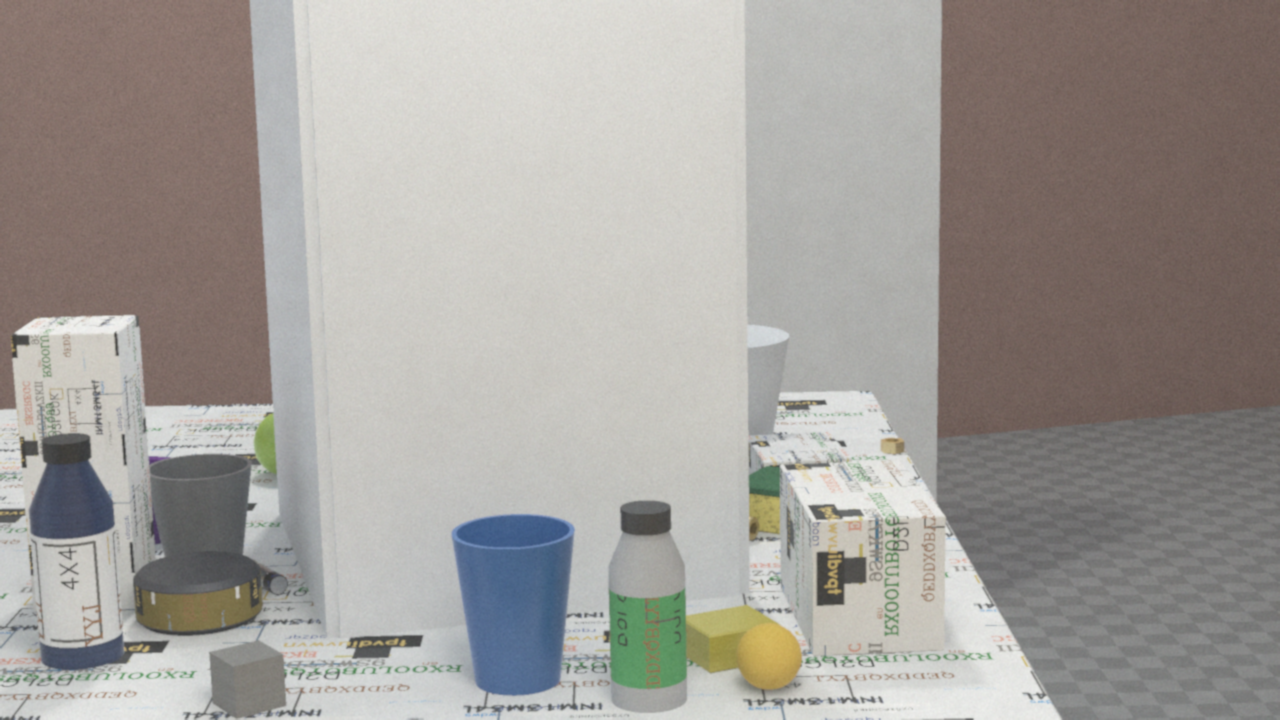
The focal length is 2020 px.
What length does the cup seen at [515, 599] have, in m? around 0.11m
For a two-finger grasp, how wide is the can, in m? That'd be about 0.08m.
How far does the camera sit from the can, in m? Looks like 1.33m.
How far should the jaws open to grab the cup seen at [515, 599], in m? Somewhere near 0.06m.
gripper aperture needed for the ball, in m? roughly 0.04m
Quick check: how far is the bottle seen at [647, 612] from the cup seen at [515, 599], in m? Best guess: 0.08m.
